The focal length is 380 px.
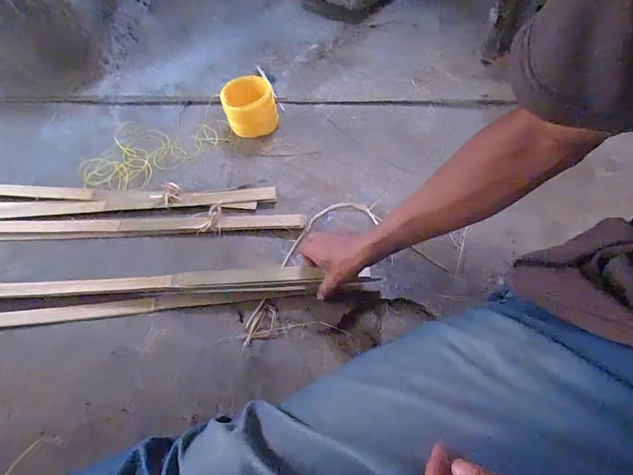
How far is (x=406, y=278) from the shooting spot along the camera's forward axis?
574 millimetres

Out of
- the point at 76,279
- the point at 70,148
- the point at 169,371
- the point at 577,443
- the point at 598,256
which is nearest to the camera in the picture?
the point at 577,443

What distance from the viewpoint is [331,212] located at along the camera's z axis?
643 mm

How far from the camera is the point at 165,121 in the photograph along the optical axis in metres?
0.79

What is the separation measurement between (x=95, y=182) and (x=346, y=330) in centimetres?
54.3

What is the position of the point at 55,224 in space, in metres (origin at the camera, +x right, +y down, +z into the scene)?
(-0.452, -0.022, 0.659)

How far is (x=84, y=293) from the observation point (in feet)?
1.94

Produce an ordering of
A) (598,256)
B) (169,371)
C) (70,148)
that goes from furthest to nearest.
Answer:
(70,148) → (169,371) → (598,256)

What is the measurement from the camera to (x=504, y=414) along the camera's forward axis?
1.012 ft

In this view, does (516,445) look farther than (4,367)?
No

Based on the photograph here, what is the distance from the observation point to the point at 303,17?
924 millimetres

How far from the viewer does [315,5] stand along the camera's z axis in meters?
0.94

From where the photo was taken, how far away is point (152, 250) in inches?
24.53

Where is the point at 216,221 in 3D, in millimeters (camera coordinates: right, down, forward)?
(-168, -28, 637)

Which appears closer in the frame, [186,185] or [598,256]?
[598,256]

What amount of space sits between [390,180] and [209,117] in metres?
0.40

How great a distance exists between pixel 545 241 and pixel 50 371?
2.469ft

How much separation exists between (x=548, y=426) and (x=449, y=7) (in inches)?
35.90

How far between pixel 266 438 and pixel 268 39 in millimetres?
863

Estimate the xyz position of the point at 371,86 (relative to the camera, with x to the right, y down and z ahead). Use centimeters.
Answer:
(11.5, -31.8, 80.1)

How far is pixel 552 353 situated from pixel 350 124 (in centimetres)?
55.1

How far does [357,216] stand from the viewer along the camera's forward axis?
63.4 cm

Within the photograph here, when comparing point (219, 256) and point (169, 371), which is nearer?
point (169, 371)
